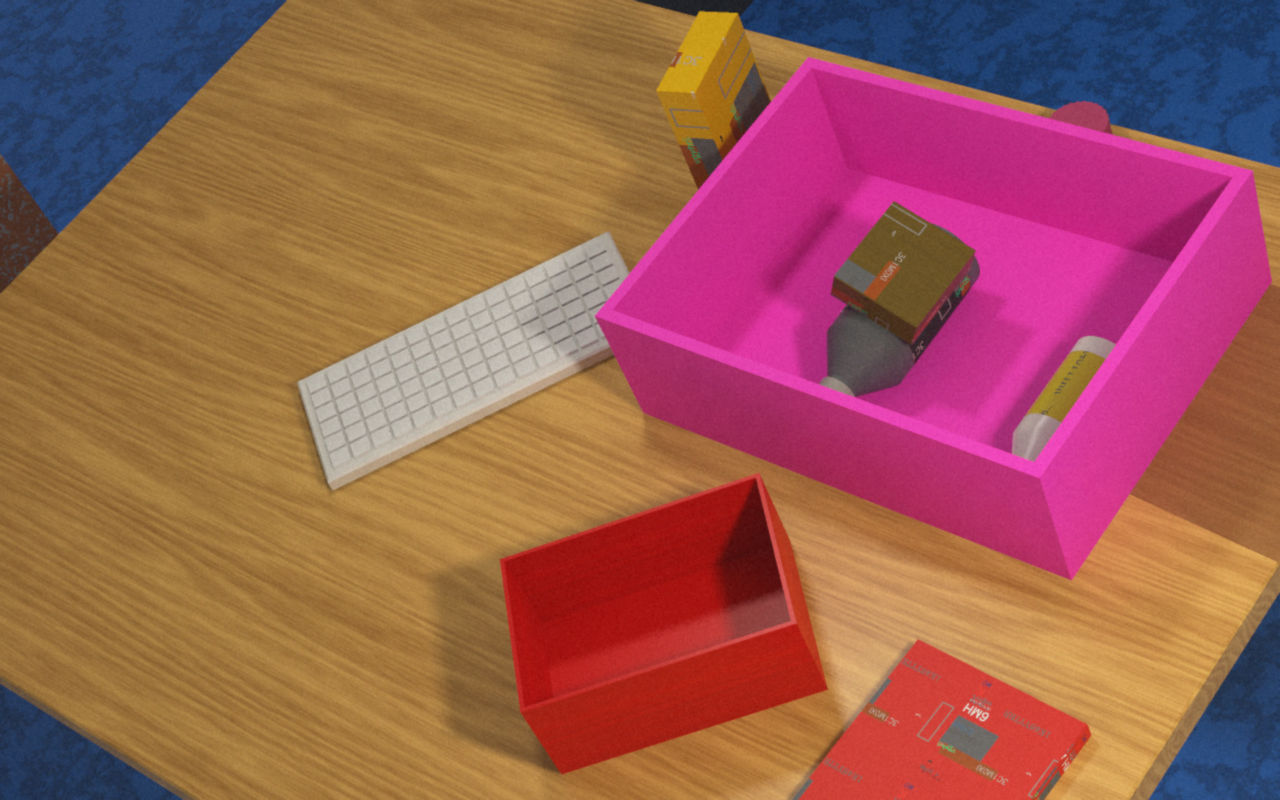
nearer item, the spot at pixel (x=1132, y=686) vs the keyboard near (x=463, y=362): The spot at pixel (x=1132, y=686).
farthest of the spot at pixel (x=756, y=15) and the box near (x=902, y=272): The spot at pixel (x=756, y=15).
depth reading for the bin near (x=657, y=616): 1.71 meters.
